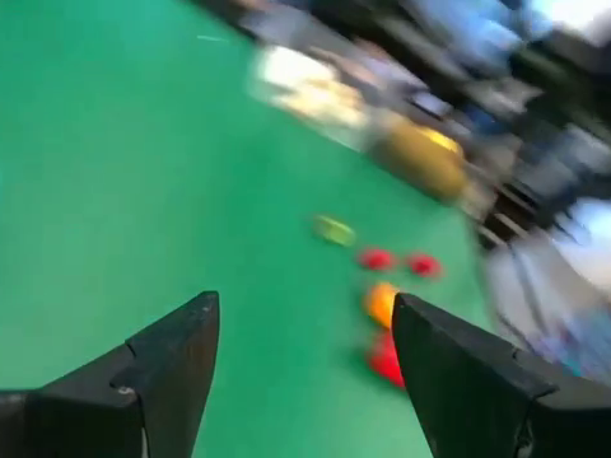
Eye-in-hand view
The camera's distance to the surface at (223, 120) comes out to 47.9 cm.
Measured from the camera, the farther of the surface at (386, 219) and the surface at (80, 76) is the surface at (386, 219).
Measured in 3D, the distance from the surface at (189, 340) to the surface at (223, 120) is 43.9 cm.
